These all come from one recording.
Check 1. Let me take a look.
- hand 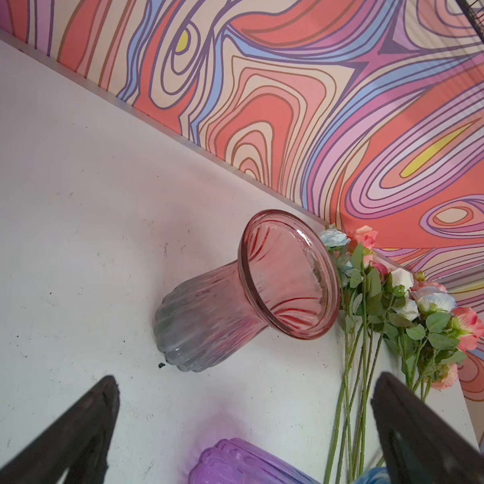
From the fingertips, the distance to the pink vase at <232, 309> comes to 13.7 centimetres.
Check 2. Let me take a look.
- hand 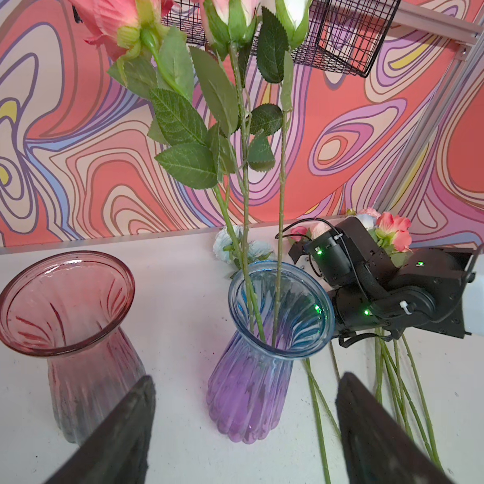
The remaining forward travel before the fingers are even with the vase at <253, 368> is 13.0 centimetres.
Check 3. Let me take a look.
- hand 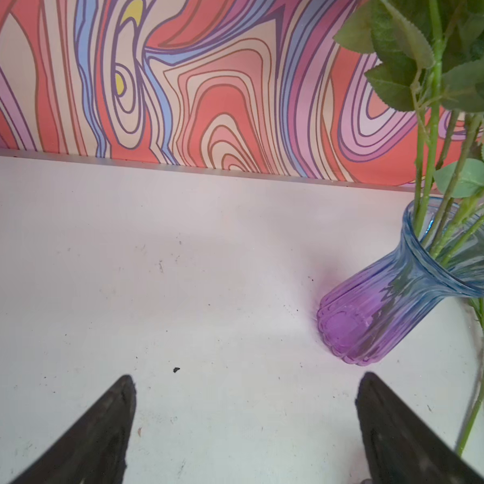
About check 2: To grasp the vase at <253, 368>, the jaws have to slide right.
